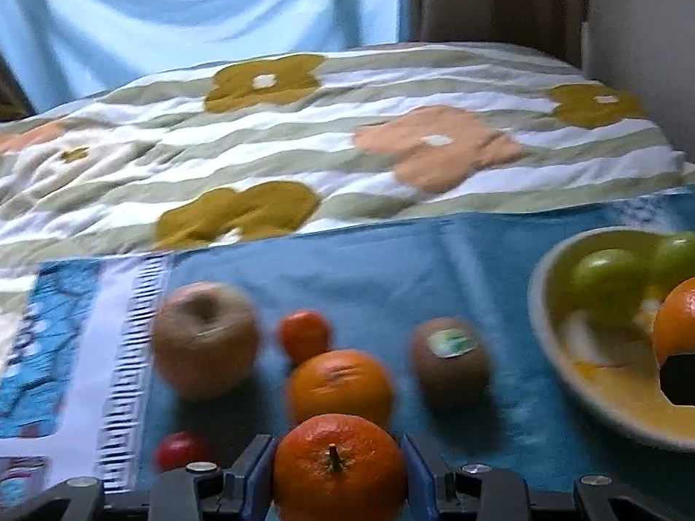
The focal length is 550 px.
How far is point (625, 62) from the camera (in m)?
1.165
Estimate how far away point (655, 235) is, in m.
0.375
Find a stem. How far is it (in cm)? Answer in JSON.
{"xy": [335, 456], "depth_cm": 12.2}
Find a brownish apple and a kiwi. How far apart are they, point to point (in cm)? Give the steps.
Brownish apple: at (204, 340), depth ≈ 30.2 cm
Kiwi: at (451, 362), depth ≈ 30.4 cm
Difference in the image plane ≈ 14.0 cm
Depth difference = 30.4 − 30.2 = 0.2 cm
Total distance = √(difference in the image plane² + depth difference²) = √(14.0² + 0.2²) = 14.0 cm
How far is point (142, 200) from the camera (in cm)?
87.8
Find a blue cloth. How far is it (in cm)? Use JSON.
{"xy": [351, 271], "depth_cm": 41.7}
